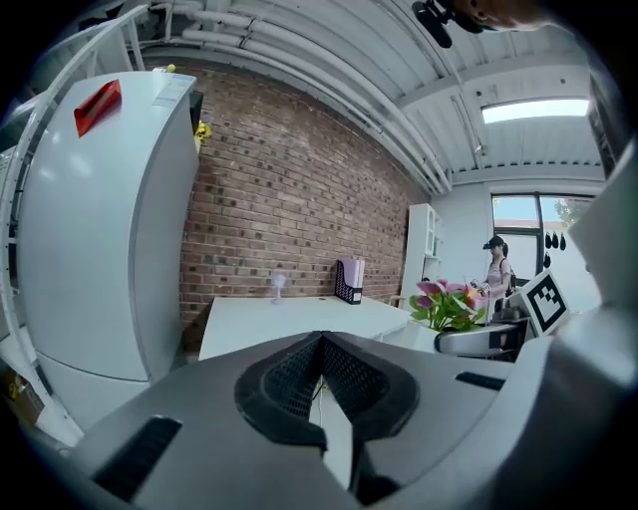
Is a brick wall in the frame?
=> Yes.
